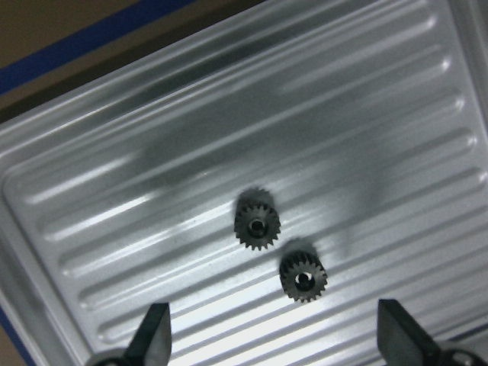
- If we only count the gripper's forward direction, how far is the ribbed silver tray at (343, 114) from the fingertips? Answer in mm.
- Close to 14 mm.
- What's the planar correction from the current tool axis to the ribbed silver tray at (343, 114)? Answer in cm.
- You'd move 3.4 cm to the right and 8.8 cm up.
